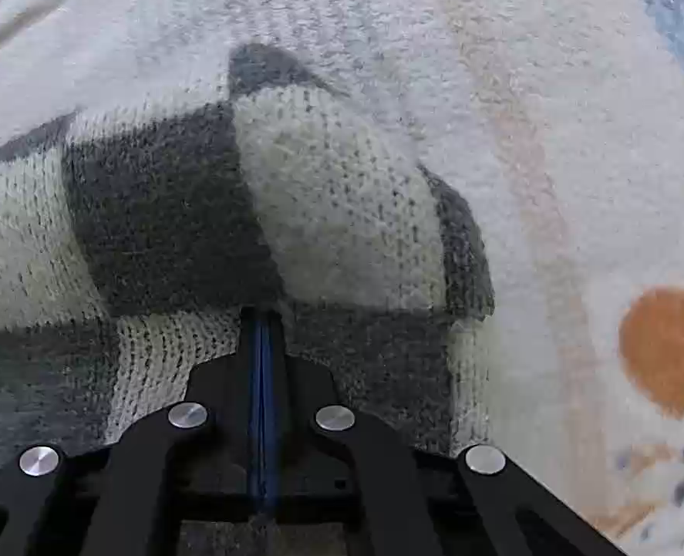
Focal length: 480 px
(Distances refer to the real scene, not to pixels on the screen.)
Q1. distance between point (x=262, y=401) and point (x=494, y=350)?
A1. That's roughly 81 millimetres.

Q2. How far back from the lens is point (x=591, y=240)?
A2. Somewhere near 132 millimetres.

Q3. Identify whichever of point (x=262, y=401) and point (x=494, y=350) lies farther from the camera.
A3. Probably point (x=494, y=350).

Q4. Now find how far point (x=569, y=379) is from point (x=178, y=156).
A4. About 131 millimetres apart.

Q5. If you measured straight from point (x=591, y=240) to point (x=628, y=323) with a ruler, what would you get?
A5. About 29 millimetres, straight-line.

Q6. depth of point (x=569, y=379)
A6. The camera is 135 millimetres from point (x=569, y=379).

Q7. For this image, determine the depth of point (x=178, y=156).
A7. The depth is 107 millimetres.

